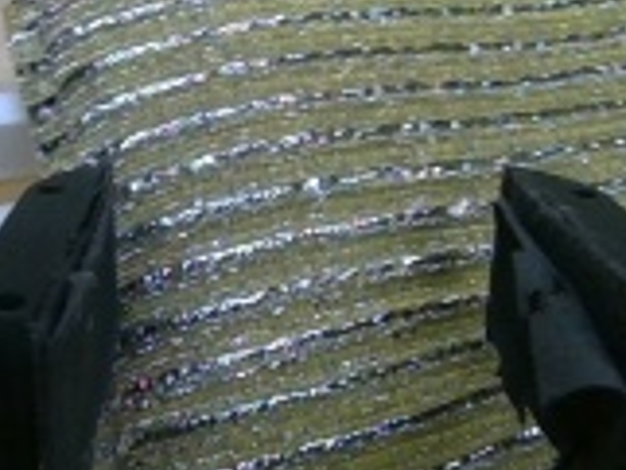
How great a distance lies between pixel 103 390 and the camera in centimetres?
8.8

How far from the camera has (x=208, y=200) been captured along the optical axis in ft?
0.361

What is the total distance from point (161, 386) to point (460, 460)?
0.039 meters

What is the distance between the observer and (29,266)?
0.251ft

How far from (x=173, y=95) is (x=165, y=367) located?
4.2cm

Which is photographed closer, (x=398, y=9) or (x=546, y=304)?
(x=546, y=304)

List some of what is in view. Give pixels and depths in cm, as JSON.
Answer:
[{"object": "sponge", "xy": [421, 207], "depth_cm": 10.8}]

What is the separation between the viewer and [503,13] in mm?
139

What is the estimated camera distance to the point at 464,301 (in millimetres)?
103

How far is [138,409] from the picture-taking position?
9.7 centimetres

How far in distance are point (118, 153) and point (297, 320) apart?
33 mm

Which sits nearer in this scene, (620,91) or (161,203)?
(161,203)

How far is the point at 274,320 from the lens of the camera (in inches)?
4.49

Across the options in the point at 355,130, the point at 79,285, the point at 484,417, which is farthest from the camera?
the point at 355,130

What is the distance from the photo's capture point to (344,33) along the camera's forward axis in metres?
0.131

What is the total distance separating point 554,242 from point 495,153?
30 mm

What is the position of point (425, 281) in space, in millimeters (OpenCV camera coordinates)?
(13, 5, 102)

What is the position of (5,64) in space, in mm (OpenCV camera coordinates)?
(-61, -34, 160)
